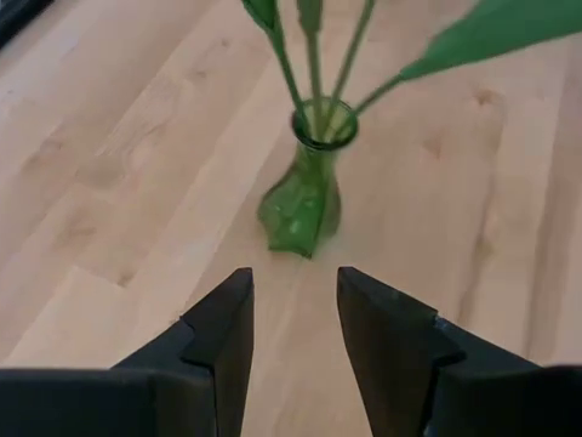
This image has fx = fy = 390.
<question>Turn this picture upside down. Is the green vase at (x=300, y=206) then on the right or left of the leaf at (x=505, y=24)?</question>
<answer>right</answer>
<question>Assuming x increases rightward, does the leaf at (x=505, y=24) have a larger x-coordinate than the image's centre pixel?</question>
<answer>yes</answer>
